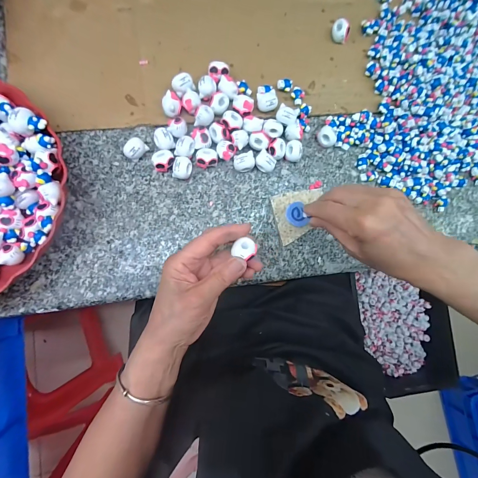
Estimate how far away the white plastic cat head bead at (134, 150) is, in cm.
31.5
